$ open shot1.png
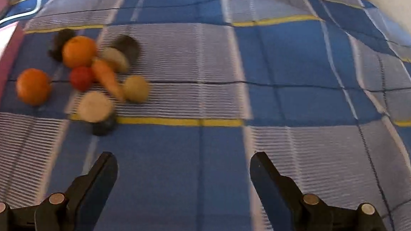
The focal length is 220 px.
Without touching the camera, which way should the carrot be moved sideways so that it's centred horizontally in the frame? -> right
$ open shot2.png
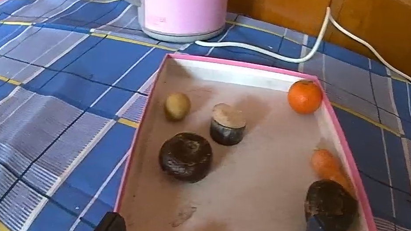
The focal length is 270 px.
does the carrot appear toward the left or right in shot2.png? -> right
